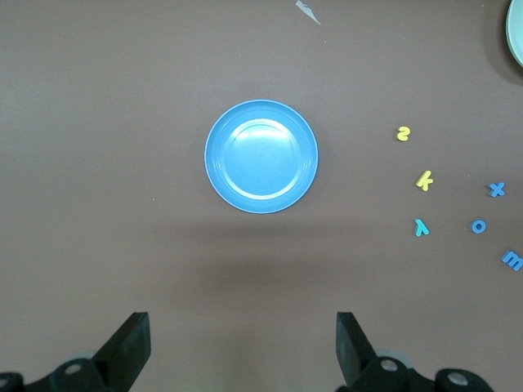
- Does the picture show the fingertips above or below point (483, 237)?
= below
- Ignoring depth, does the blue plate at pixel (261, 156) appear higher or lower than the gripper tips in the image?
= higher
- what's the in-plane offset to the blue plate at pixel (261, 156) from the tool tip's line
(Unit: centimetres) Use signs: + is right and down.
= (0.6, -10.4)
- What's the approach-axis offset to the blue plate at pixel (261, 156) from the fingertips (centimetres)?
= 41.3
